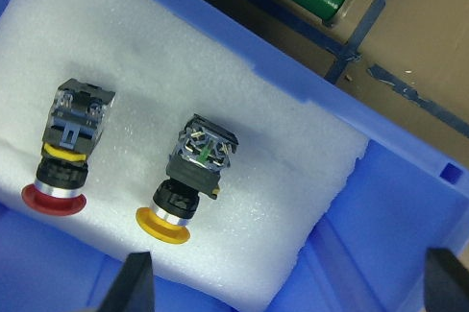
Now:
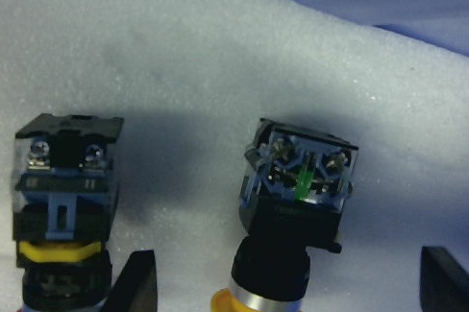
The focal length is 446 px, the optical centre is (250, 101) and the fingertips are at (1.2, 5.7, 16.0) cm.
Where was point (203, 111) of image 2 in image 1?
[162, 101]
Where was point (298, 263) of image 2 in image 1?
[191, 199]
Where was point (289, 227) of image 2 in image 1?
[190, 177]
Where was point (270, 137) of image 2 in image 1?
[191, 125]
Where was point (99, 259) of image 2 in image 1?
[82, 164]
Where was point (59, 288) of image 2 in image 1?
[57, 174]
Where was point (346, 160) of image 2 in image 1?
[230, 149]
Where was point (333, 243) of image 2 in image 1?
[212, 193]
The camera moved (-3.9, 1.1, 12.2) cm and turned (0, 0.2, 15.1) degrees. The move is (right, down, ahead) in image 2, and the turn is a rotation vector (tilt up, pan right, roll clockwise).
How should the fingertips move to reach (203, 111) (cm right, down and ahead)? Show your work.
Same point in image 1: (162, 101)
Lens distortion: small
Without the rotation = (162, 101) rotated by (0, -0.2, -15.1) degrees = (163, 124)
Shift in x = 163 - 203 = -40 px
Pixels from centre = 163 - 250 = -87 px
Depth = (focal length * move right - pixels from centre * move ahead) / shift = (446 * (-3.9) - (-87) * 12.2) / (-40) = (-1739.4 - (-1061.4)) / (-40) = -678 / (-40) = 16.9 cm
Right of the camera = (x - centre x) * depth / focal length = (203 - 250) * 16.9 / 446 = -1.8 cm
Down from the camera = (y - centre y) * depth / focal length = (111 - 101) * 16.9 / 446 = 0.4 cm
Offset = (right, down, depth) - fingertips = (-1.8, 0.4, 16.9) - (1.2, 5.7, 16.0) = (-3.0, -5.3, 0.9) cm
Is that point where the fingertips would close? no
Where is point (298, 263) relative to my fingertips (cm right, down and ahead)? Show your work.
Same point in image 1: (191, 199)
Lens distortion: small
Without the rotation = (191, 199) rotated by (0, -0.2, -15.1) degrees = (217, 211)
Shift in x = 217 - 298 = -81 px
Pixels from centre = 217 - 250 = -33 px
Depth = (focal length * move right - pixels from centre * move ahead) / shift = (446 * (-3.9) - (-33) * 12.2) / (-81) = (-1739.4 - (-402.6)) / (-81) = -1336.8 / (-81) = 16.5 cm
Right of the camera = (x - centre x) * depth / focal length = (298 - 250) * 16.5 / 446 = 1.8 cm
Down from the camera = (y - centre y) * depth / focal length = (263 - 101) * 16.5 / 446 = 6.0 cm
Offset = (right, down, depth) - fingertips = (1.8, 6.0, 16.5) - (1.2, 5.7, 16.0) = (0.6, 0.3, 0.5) cm
Is that point where the fingertips would close? yes
